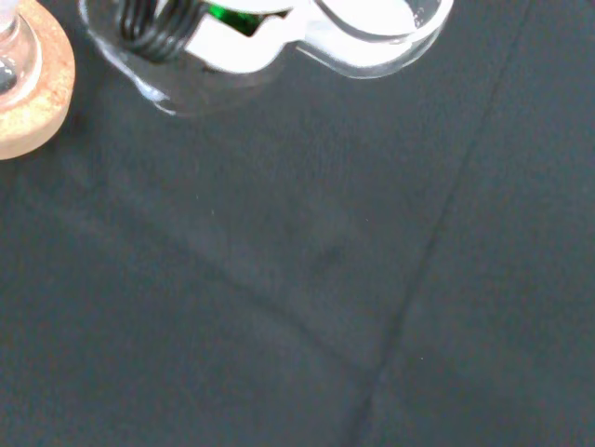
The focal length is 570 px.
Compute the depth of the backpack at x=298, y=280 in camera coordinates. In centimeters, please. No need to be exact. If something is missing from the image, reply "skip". skip
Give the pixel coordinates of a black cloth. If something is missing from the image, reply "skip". x=307, y=279
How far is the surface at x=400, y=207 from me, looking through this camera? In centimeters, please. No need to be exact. 38
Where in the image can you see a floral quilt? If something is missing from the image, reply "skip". skip
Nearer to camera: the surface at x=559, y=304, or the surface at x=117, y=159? surface at x=117, y=159
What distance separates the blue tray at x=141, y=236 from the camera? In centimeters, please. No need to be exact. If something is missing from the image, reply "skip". skip
